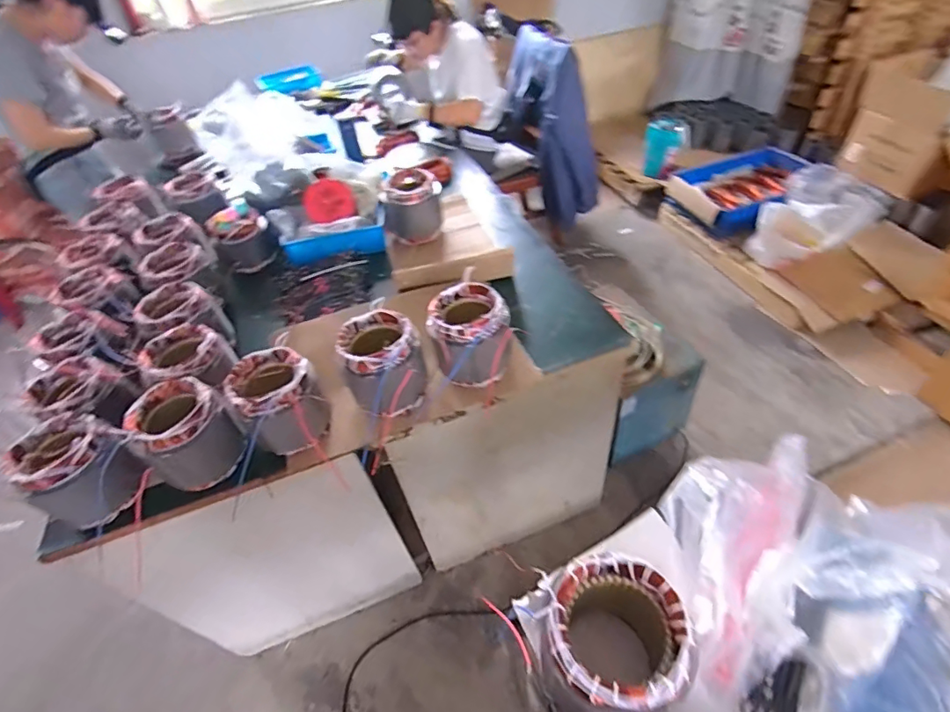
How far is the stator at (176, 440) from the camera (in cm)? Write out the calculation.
Edges: (144, 391), (229, 476)
Physical size ≈ 21.8 cm
Size in pixels = √((229 - 144)² + (476 - 391)²) = 120 px
Focal length ≈ 490 px
Depth = focal length × physical size / size in pixels = 490 × 21.8 / 120 = 89.0 cm
